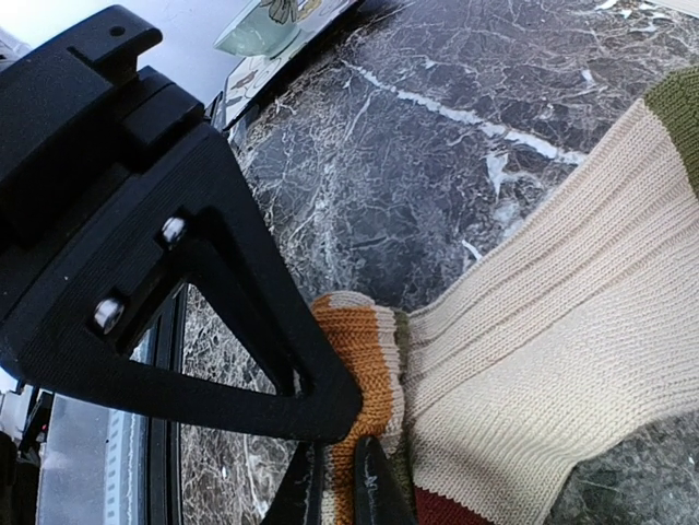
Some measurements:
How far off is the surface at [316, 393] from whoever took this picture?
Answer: Approximately 8.5 centimeters.
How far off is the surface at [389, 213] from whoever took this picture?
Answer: Approximately 15.1 centimeters.
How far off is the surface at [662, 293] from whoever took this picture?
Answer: Approximately 6.2 centimeters.
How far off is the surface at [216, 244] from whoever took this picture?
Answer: Approximately 8.5 centimeters.
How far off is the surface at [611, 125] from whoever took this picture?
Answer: Approximately 9.7 centimeters.
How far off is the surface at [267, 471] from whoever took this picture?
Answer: Approximately 13.0 centimeters.
